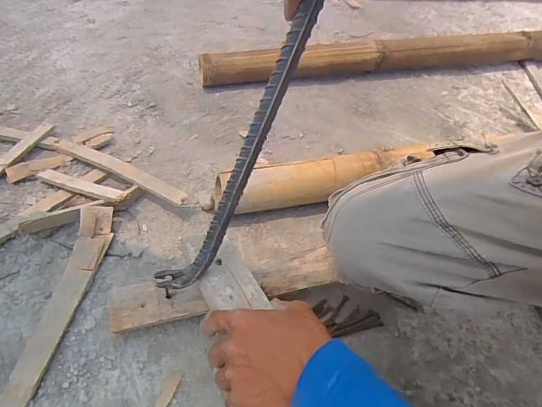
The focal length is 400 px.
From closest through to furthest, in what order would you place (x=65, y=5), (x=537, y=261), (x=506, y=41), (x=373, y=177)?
(x=537, y=261)
(x=373, y=177)
(x=506, y=41)
(x=65, y=5)

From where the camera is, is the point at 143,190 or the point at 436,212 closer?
the point at 436,212

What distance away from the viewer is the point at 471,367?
0.504 metres

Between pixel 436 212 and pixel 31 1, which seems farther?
pixel 31 1

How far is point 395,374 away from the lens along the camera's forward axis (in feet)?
1.606

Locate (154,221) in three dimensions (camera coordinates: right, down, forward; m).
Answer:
(-0.176, 0.027, 0.584)

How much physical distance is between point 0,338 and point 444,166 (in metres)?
0.530

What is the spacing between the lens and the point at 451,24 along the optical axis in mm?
1103

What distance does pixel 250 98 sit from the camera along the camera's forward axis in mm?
781

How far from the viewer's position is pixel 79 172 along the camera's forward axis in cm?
62.8

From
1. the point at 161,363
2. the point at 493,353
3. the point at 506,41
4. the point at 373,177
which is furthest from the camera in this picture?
the point at 506,41

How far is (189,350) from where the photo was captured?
476 millimetres

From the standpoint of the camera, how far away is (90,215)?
53.9 centimetres

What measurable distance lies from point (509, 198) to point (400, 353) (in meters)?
0.252

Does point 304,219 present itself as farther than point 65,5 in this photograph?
No

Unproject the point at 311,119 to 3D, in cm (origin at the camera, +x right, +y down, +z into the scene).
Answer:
(7.7, -16.1, 75.4)

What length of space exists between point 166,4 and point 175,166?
0.612 meters

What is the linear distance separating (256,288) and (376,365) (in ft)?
0.596

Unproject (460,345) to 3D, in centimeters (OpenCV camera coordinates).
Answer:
(23.5, 17.5, 52.0)

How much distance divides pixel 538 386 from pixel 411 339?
5.85 inches

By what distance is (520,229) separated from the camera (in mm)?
336

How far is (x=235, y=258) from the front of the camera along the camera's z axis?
1.534ft

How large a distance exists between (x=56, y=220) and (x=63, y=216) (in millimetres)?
13
